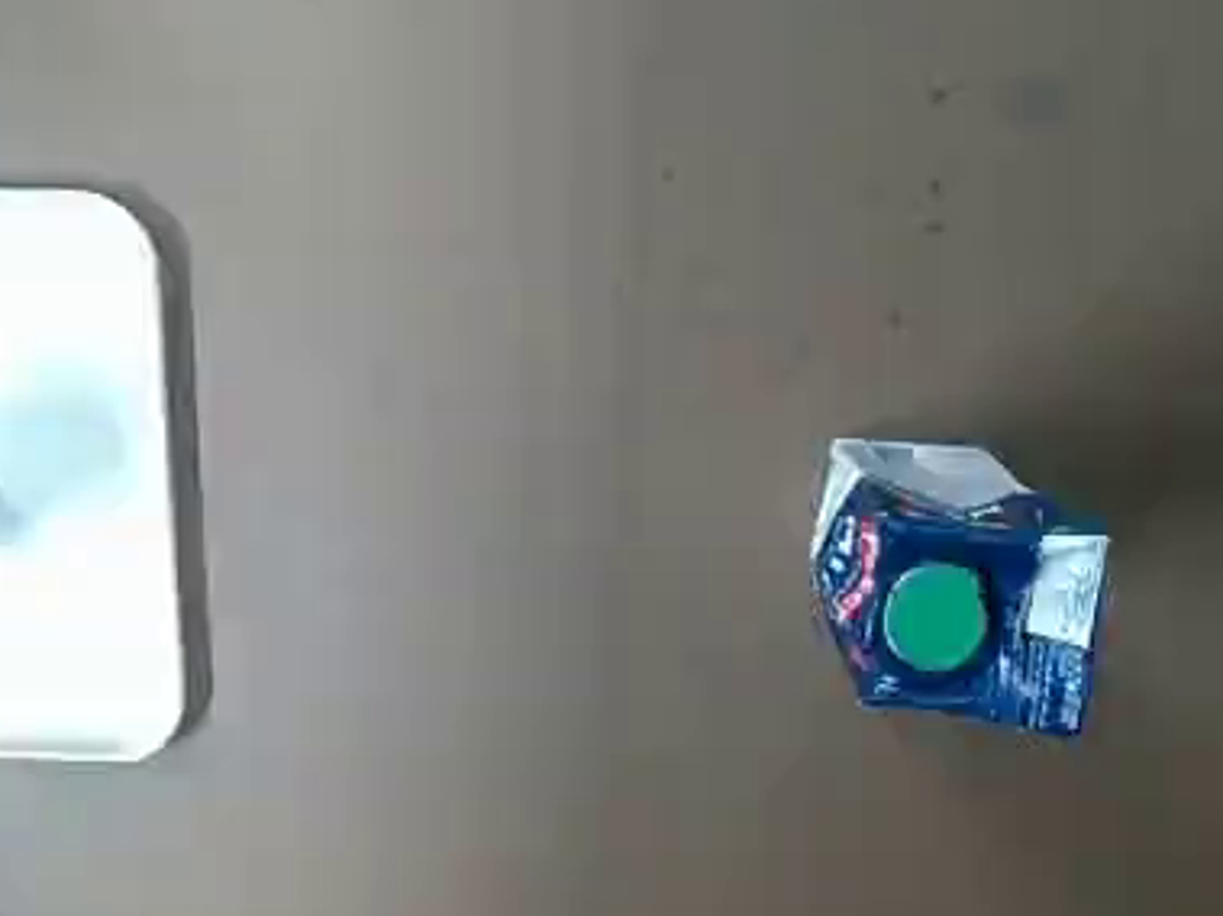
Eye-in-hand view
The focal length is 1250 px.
Question: Would a 7 cm slot accommodate the green cap seen at <940, 601> widthwise? Yes or no?
Answer: Yes

Question: How much distance separates the camera from the green cap seen at <940, 601>?
Answer: 39.6 cm

